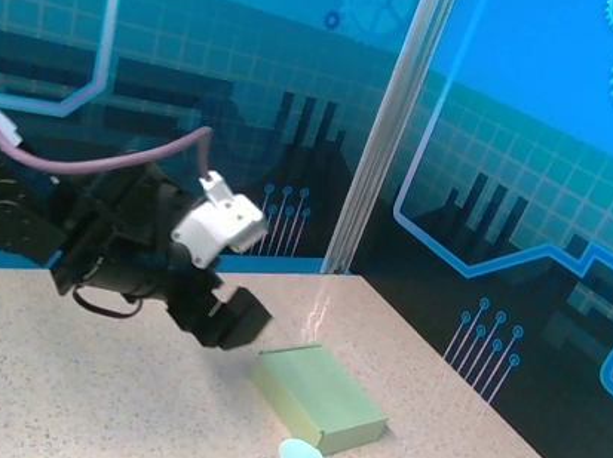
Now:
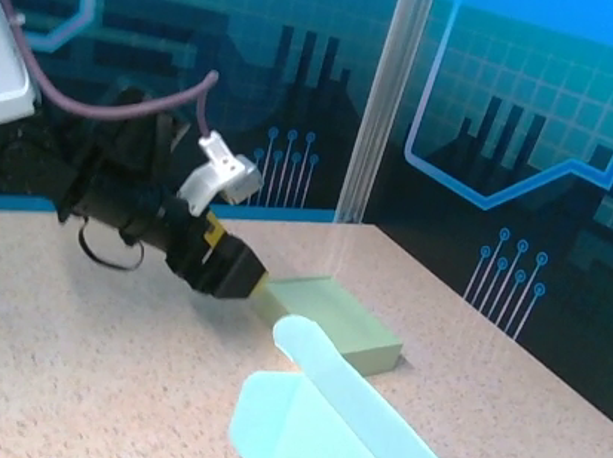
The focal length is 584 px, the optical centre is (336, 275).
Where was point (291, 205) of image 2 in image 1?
[282, 254]
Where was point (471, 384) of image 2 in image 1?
[448, 454]
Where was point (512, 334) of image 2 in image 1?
[487, 397]
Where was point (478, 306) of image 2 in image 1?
[456, 367]
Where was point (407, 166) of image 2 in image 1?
[395, 225]
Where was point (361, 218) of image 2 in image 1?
[348, 268]
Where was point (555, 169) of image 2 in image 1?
[534, 251]
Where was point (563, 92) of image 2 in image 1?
[545, 180]
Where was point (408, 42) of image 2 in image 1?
[402, 108]
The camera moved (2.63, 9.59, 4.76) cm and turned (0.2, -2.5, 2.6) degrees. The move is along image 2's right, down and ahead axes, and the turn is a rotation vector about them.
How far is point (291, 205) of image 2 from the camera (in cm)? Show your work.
Match in image 1: (282, 254)
Lens distortion: small
Corrected for the turn = (282, 254) rotated by (-0.2, 2.5, -2.6) degrees = (307, 258)
Disparity in y = 258 - 205 = 53 px
Pixels from centre = 258 - 275 = -17 px
Depth = (focal length × move down - pixels from centre × move ahead) / disparity = (584 × 9.59 - (-17) × 4.76) / 53 = (5600.56 - (-80.92)) / 53 = 5681.48 / 53 = 107.2 cm
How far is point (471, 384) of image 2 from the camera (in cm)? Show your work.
Match in image 1: (448, 454)
Lens distortion: small
Corrected for the turn = (448, 454) rotated by (-0.2, 2.5, -2.6) degrees = (483, 452)
Disparity in y = 452 - 384 = 68 px
Pixels from centre = 452 - 275 = 177 px
Depth = (focal length × move down - pixels from centre × move ahead) / disparity = (584 × 9.59 - 177 × 4.76) / 68 = (5600.56 - 842.52) / 68 = 4758.04 / 68 = 70.0 cm
